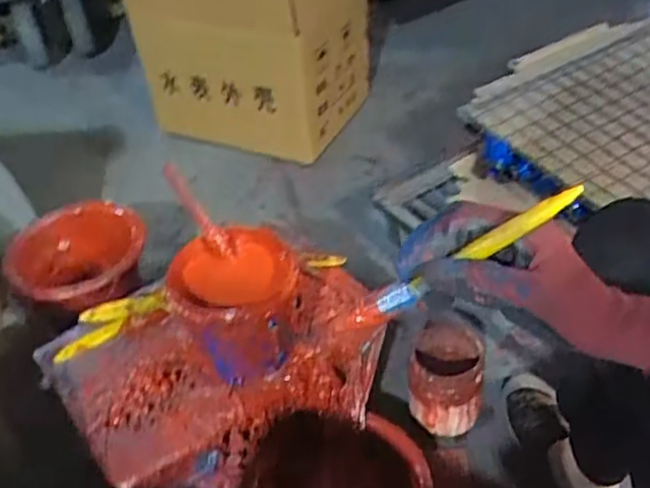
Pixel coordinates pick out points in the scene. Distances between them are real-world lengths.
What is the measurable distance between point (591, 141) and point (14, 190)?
2.746 feet

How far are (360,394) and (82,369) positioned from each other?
355 millimetres

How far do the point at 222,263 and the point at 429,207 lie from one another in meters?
0.523

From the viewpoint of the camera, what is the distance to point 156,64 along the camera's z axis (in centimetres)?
118.4

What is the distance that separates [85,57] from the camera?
1407 mm

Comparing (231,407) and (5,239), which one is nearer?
(231,407)

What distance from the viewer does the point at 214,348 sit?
79.5cm

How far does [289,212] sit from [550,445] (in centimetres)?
66.1

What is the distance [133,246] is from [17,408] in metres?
0.311

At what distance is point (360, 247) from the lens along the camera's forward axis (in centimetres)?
118.9

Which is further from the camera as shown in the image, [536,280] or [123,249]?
[123,249]

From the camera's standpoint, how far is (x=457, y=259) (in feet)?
1.380

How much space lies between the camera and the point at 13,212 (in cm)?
107.0

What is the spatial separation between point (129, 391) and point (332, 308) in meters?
0.278

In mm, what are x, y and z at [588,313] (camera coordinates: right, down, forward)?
(164, 43, 430)

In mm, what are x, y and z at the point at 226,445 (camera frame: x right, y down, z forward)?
(-119, 244, 838)

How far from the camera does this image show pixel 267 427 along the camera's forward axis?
85.6 cm

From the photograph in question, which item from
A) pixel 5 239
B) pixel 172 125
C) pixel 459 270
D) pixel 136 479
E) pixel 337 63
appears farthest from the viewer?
pixel 337 63

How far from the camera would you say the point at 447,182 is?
4.164 feet

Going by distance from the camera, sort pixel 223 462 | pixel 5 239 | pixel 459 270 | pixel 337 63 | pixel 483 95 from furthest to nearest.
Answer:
pixel 337 63, pixel 483 95, pixel 5 239, pixel 223 462, pixel 459 270

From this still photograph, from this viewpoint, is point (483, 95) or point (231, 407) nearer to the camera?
point (231, 407)

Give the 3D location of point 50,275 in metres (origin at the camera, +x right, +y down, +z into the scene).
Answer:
(-0.446, 0.050, 1.124)

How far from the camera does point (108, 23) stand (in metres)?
1.274
